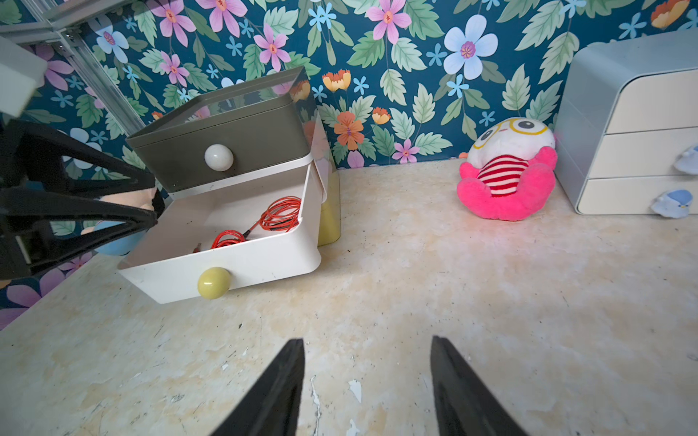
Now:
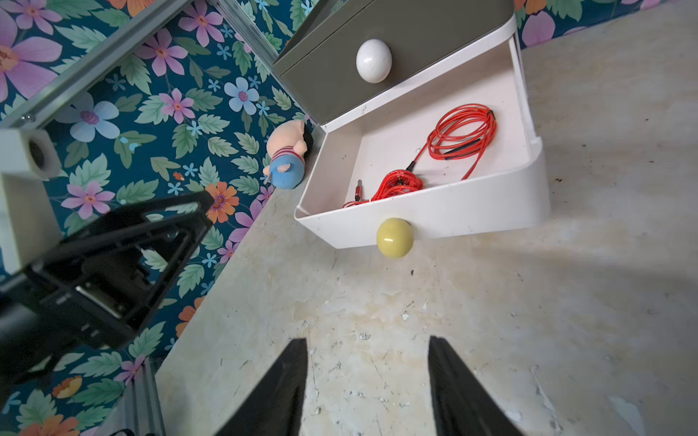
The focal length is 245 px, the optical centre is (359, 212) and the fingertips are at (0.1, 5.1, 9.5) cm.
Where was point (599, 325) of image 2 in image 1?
[352, 338]
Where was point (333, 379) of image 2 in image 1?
out of view
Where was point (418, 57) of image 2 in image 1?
[253, 162]
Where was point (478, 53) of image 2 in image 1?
[292, 168]
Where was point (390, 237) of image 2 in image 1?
[209, 281]
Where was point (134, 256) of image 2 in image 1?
out of view
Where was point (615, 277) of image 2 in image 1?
[363, 307]
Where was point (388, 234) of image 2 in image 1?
[207, 278]
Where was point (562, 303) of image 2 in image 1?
[336, 328]
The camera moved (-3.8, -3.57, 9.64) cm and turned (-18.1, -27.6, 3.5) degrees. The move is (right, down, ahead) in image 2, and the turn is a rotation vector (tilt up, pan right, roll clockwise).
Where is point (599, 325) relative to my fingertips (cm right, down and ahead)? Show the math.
Same point in image 1: (352, 338)
Lens distortion: small
Without the rotation = (352, 338) rotated by (18.1, 27.6, -3.5) degrees = (479, 255)
Parallax in x = 479 − 599 = -120 px
Pixels from centre = 479 − 359 = 120 px
Depth = (focal length × move right − pixels from centre × move ahead) ÷ parallax = (245 × (-3.8) − 120 × 9.64) ÷ (-120) = (-931 − 1156.8) ÷ (-120) = -2087.8 ÷ (-120) = 17.4 cm
Right of the camera ≈ 17.0 cm
Down from the camera ≈ 7.6 cm
Offset = (right, down, depth) − fingertips = (17.0, 7.6, 17.4) − (0.1, 5.1, 9.5) = (16.9, 2.5, 7.9) cm
Between the fingers? no
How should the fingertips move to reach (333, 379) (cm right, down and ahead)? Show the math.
Same point in image 1: out of view, so can't triangulate
Depth ≈ 26.5 cm
Right of the camera ≈ -2.9 cm
Down from the camera ≈ 17.0 cm
Offset = (right, down, depth) − fingertips = (-2.9, 17.0, 26.5) − (0.1, 5.1, 9.5) = (-3.0, 11.9, 17.0) cm
Between the fingers? no
